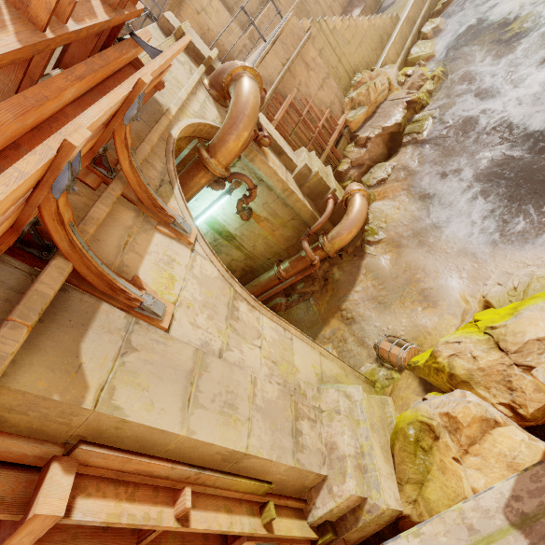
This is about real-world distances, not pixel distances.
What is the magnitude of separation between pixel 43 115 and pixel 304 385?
12.0 ft

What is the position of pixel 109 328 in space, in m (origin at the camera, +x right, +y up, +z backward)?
(-1.10, -0.38, -2.04)

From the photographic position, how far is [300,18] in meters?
12.6

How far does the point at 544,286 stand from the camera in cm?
468

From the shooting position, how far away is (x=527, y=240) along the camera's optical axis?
5768 millimetres

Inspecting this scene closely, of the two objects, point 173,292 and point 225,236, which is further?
point 225,236

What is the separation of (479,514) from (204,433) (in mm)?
2521

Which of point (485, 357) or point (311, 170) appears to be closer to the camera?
point (485, 357)

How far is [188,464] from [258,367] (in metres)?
1.28

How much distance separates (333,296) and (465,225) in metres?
3.50

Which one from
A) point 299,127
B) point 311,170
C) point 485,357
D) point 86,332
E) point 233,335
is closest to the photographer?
point 86,332

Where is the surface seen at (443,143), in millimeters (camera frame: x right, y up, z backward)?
(5154, 3863, -8968)

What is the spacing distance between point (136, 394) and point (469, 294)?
5980 millimetres

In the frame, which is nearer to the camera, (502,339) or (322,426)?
(322,426)

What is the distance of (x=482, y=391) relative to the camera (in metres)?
3.57

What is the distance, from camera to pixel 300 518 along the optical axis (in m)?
2.83

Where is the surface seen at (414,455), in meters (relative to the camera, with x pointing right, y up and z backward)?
(1.62, -2.09, -3.27)

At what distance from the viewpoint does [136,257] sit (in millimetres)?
2757

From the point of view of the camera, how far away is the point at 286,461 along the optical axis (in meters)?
2.64

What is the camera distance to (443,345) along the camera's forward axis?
4.44m

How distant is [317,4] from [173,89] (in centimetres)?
1231

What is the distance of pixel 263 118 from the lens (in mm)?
7463

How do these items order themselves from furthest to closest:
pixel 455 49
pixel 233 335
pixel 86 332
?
pixel 455 49 → pixel 233 335 → pixel 86 332
